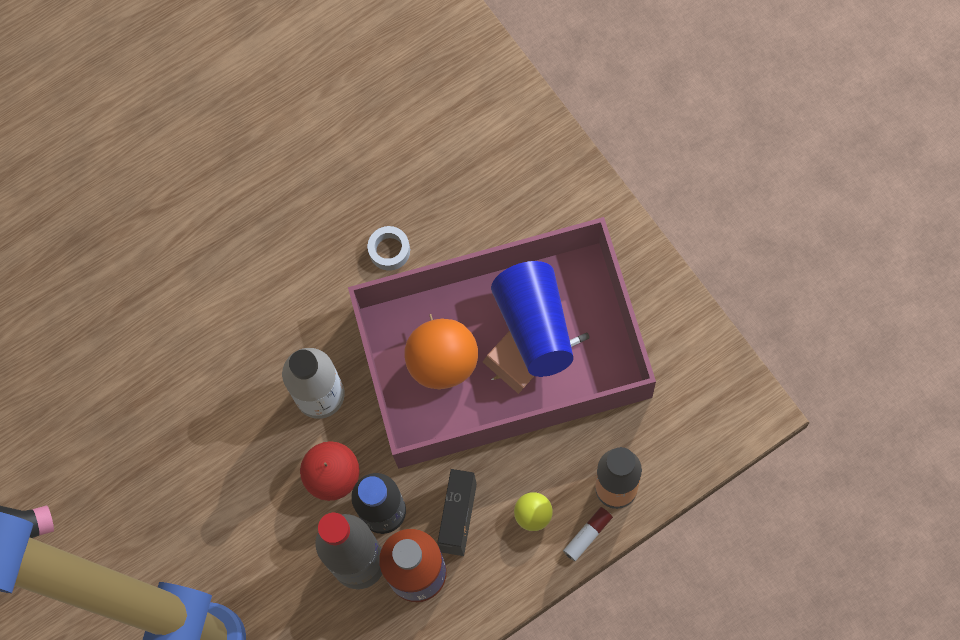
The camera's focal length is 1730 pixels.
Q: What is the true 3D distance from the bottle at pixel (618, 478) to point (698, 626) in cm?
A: 108
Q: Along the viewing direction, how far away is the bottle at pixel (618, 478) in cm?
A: 182
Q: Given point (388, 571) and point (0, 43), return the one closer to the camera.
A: point (388, 571)
